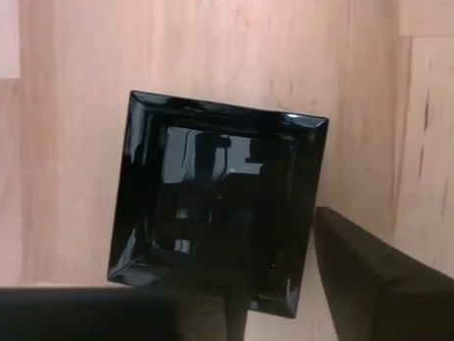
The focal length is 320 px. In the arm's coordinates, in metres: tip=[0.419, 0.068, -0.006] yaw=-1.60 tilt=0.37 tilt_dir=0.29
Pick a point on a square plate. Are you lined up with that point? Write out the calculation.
Square plate: pixel (215, 199)
Where the gripper would land: (286, 219)
Offset right in the image ≈ -0.023 m
Offset up in the image ≈ 0.007 m
Image right, in the arm's axes = (cos(yaw), sin(yaw)) = (cos(-1.60), sin(-1.60)) = (-0.029, -1.000)
Image up, in the arm's axes = (-sin(yaw), cos(yaw)) = (1.000, -0.029)
Move = offset right · image right + offset up · image up = -0.023 · (-0.029, -1.000) + 0.007 · (1.000, -0.029) = (0.008, 0.023) m
Target = tip + move = (0.419, 0.068) + (0.008, 0.023) = (0.427, 0.091) m
Distance to move = √(0.008² + 0.023²) = 0.024 m
Lined up (within 0.02 m)? 0.024 ≥ 0.02, so no
